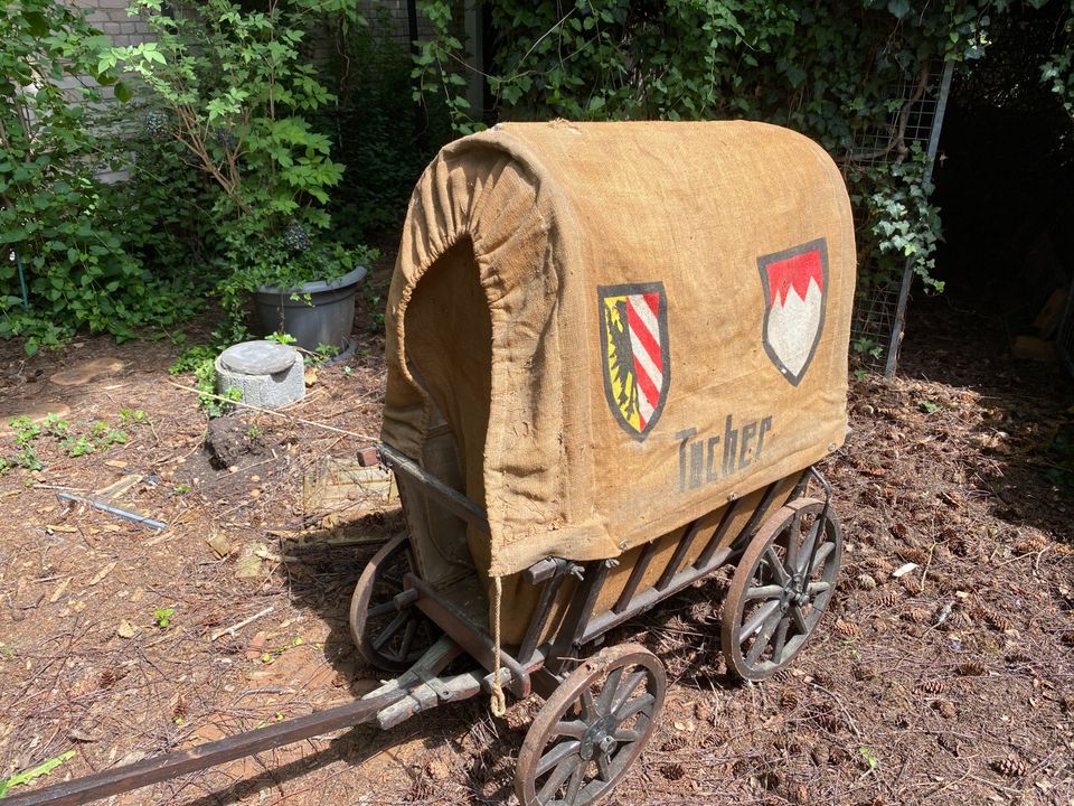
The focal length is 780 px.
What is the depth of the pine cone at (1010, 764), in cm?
322.5
